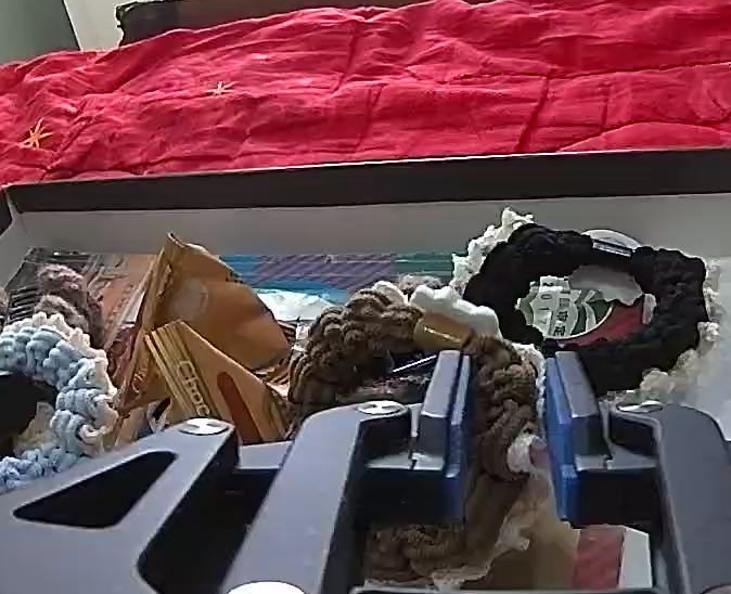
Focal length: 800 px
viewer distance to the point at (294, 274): 285 millimeters
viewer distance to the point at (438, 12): 459 millimeters
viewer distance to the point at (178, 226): 311 millimeters
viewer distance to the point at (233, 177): 294 millimeters
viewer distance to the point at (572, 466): 91 millimeters
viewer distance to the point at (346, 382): 182 millimeters
